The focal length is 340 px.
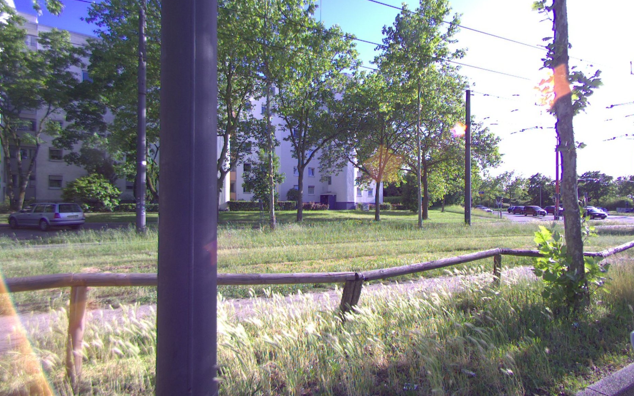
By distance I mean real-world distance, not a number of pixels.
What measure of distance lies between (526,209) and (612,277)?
67649 millimetres

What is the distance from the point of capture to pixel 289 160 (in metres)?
50.9

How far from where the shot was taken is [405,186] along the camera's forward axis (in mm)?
48644

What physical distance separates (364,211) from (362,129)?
630 inches

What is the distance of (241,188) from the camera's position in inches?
1835

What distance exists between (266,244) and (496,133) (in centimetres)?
2893

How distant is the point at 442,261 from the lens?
7564 mm

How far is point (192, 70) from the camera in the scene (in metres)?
1.86

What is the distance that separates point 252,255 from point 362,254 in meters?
2.86

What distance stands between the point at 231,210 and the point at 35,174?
2004 cm

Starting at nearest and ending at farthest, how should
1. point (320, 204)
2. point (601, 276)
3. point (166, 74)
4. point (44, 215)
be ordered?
point (166, 74) → point (601, 276) → point (44, 215) → point (320, 204)

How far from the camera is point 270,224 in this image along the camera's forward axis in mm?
14928

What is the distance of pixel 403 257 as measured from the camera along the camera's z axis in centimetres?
827

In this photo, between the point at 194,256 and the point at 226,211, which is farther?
the point at 226,211

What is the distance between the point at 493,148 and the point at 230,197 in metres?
30.7

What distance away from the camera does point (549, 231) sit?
434cm

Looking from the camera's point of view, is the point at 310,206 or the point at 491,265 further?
the point at 310,206

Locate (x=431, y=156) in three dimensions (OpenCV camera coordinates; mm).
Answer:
(12224, -4226, 35635)

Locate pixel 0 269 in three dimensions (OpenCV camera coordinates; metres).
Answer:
(-5.75, 1.25, 6.18)

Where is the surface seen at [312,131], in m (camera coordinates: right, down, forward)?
(-0.34, -5.44, 28.67)

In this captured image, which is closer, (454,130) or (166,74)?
(166,74)

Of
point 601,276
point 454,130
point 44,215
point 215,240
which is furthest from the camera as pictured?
point 454,130

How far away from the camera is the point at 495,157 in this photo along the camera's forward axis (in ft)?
106
